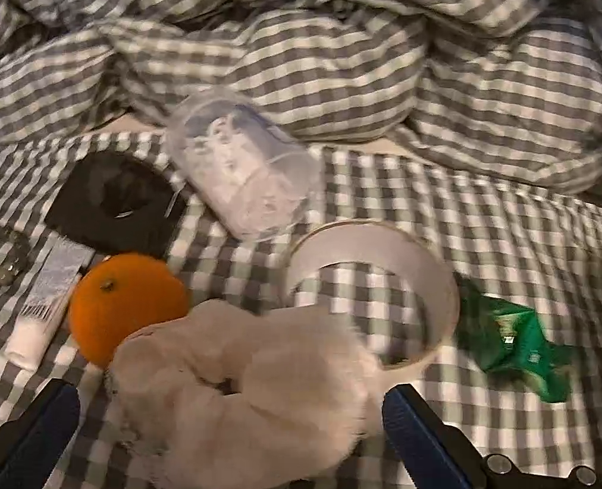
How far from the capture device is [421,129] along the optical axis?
286mm

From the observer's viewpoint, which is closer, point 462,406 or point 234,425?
point 234,425

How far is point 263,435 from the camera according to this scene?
0.300 ft

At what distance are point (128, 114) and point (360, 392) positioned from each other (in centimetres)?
33.3

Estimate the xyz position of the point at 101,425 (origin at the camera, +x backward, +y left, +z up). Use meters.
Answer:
(-0.125, 0.082, -0.077)

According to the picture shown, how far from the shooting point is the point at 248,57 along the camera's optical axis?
250 mm

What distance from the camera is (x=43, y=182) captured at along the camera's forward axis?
0.766 feet

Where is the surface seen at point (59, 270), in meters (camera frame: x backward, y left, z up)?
(-0.172, 0.132, -0.012)

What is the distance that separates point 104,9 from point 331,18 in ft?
0.614

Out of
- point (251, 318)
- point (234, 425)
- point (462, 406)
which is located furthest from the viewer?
point (462, 406)

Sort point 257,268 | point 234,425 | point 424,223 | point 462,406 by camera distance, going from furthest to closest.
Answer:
point 424,223, point 257,268, point 462,406, point 234,425

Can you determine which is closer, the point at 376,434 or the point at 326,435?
the point at 326,435

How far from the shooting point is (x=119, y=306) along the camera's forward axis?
13.0 centimetres

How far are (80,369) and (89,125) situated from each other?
0.780 ft

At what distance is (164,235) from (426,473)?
165 mm

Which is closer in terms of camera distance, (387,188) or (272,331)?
(272,331)

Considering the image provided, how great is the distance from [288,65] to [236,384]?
8.71 inches

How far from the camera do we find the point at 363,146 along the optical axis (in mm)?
292

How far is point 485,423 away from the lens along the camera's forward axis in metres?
0.145

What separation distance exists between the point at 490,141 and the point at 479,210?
65 mm

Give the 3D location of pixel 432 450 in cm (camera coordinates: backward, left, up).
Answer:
(-7.8, -3.5, -5.0)

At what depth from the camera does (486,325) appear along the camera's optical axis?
0.158m

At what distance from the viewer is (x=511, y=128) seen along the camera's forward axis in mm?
243
